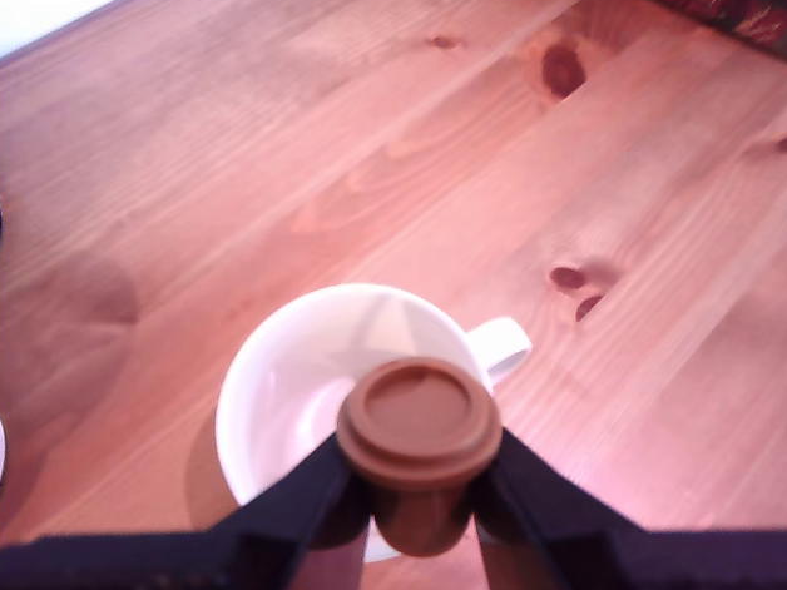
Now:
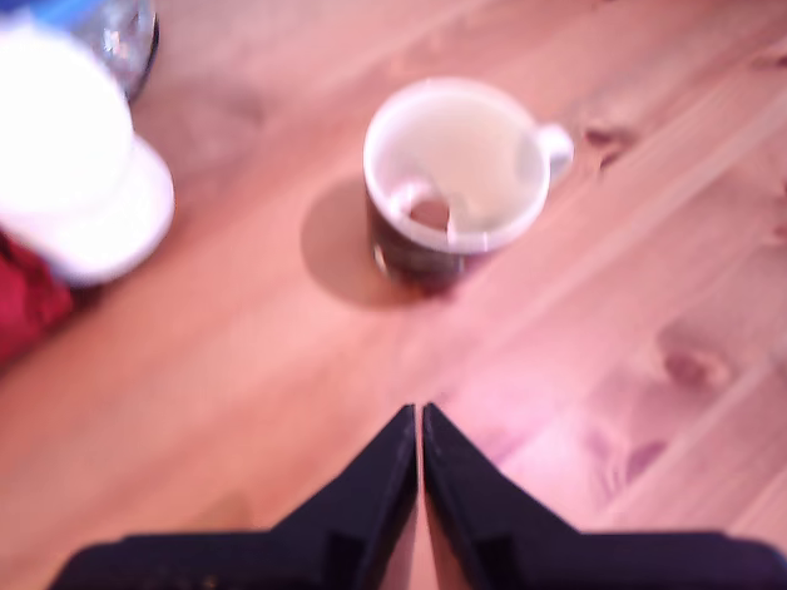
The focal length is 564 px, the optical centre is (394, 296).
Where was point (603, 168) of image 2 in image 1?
[580, 322]
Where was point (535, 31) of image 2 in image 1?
[475, 153]
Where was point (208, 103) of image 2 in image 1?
[65, 304]
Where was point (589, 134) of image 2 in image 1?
[558, 275]
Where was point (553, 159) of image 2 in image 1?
[505, 365]
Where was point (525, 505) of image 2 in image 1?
on the gripper
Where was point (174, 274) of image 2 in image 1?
hidden
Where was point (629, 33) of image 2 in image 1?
[590, 138]
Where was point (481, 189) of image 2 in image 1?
hidden
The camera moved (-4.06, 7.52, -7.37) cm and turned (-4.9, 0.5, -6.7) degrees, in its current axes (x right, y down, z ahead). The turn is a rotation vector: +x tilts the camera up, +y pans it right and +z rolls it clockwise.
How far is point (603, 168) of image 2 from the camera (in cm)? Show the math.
Same point in image 1: (580, 322)
Lens distortion: small
With the camera's turn undone = (580, 322) rotated by (4.9, -0.5, 6.7) degrees = (573, 295)
Shift in y = 295 - 168 = 127 px
Pixels from centre = 295 - 296 = -1 px
Depth = (focal length * move down - pixels from centre * move ahead) / shift = (564 * 7.52 - (-1) * (-7.37)) / 127 = (4241.28 - 7.37) / 127 = 4233.91 / 127 = 33.3 cm
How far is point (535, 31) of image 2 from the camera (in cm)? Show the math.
Same point in image 1: (475, 153)
Lens distortion: small
With the camera's turn undone = (475, 153) rotated by (4.9, -0.5, 6.7) degrees = (491, 111)
Shift in y = 111 - 31 = 80 px
Pixels from centre = 111 - 296 = -185 px
Depth = (focal length * move down - pixels from centre * move ahead) / shift = (564 * 7.52 - (-185) * (-7.37)) / 80 = (4241.28 - 1363.45) / 80 = 2877.83 / 80 = 36.0 cm
